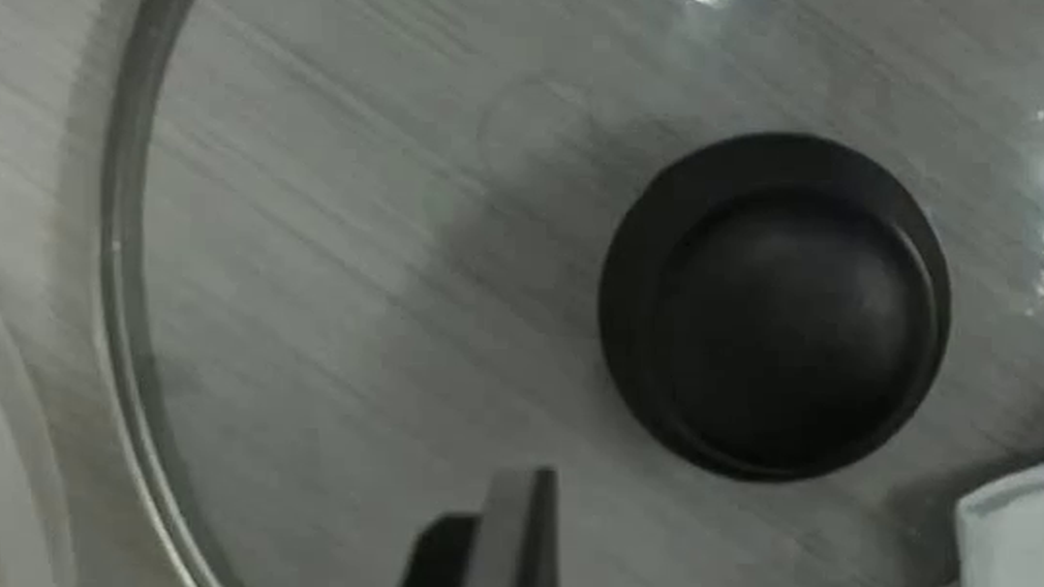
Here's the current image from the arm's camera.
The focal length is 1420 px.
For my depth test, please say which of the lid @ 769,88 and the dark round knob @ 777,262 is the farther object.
The lid lies farther out.
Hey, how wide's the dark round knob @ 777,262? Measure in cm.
It's about 5.5 centimetres across.
